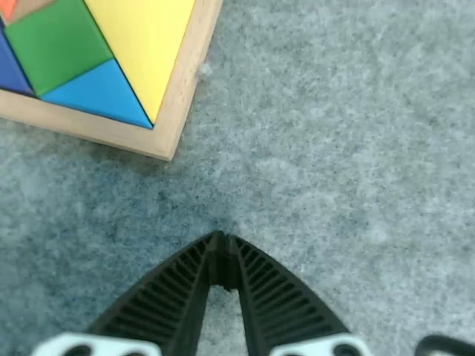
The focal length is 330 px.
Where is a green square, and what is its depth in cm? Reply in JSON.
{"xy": [58, 44], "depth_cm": 13.4}
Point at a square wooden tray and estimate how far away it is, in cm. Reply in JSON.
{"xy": [157, 142], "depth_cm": 13.0}
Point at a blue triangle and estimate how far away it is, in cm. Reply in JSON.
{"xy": [101, 92], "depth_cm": 13.1}
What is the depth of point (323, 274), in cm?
13.0
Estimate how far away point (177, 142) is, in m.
0.135
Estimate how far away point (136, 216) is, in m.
0.132
